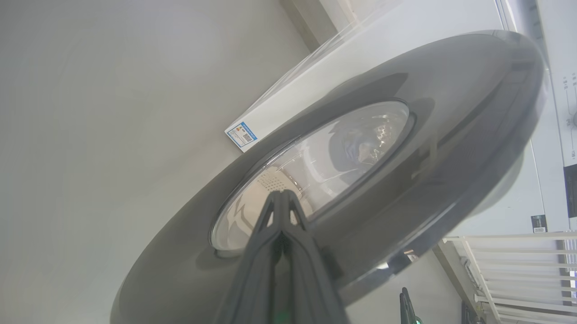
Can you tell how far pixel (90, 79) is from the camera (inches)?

The distance between the lens and pixel (90, 79) is 20.6 in.

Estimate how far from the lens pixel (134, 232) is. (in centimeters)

Relative to the camera, pixel (134, 232) sits at a depth of 50.2 cm.

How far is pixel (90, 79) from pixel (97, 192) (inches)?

The estimated distance from pixel (97, 192) to pixel (90, 79) is 11.1 in.

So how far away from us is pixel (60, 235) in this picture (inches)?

In this image, the depth of pixel (60, 235) is roughly 16.5 in.

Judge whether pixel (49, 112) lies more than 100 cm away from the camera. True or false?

False

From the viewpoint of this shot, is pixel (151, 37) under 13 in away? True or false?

False

